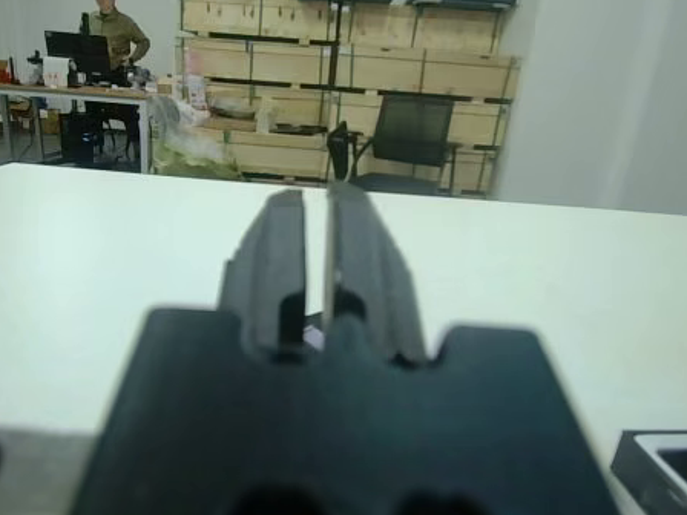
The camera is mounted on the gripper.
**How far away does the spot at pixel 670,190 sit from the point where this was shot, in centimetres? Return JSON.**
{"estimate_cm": 253.3}

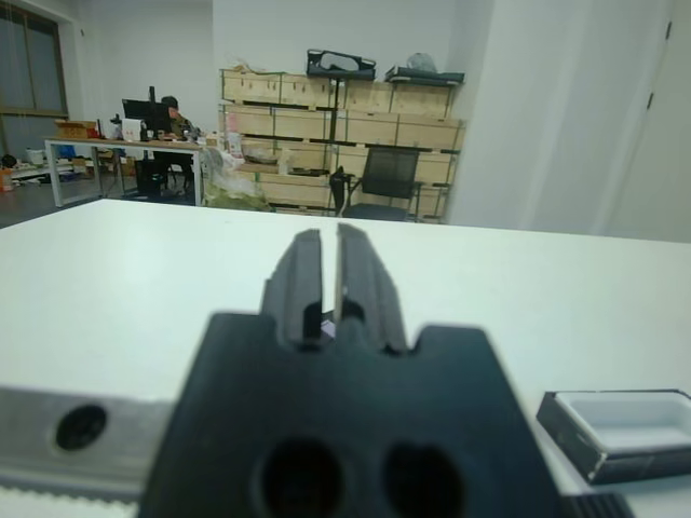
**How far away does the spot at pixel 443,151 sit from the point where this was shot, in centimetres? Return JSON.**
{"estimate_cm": 278.8}

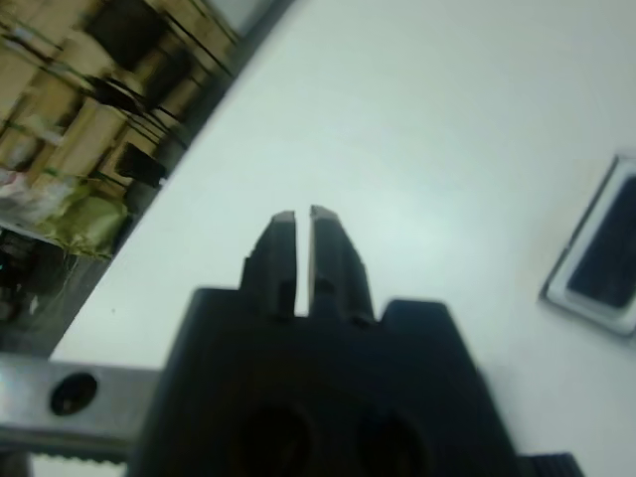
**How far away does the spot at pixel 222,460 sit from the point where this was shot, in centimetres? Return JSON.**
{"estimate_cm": 3.6}

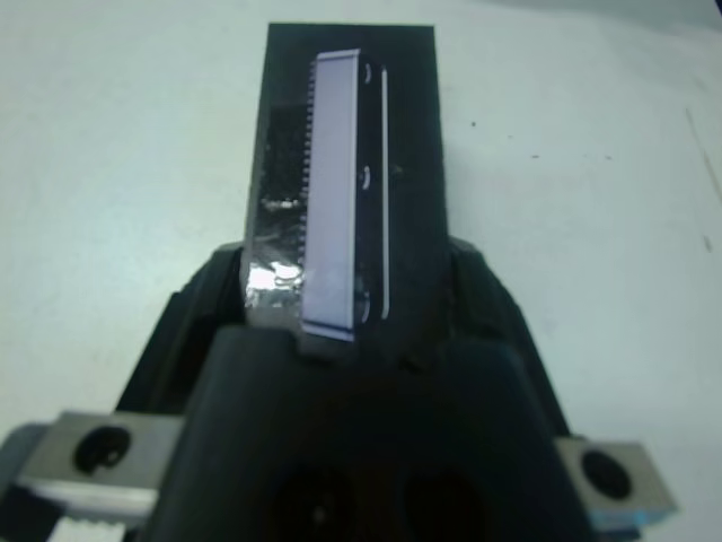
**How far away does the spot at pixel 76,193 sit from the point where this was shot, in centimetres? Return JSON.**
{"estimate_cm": 12.6}

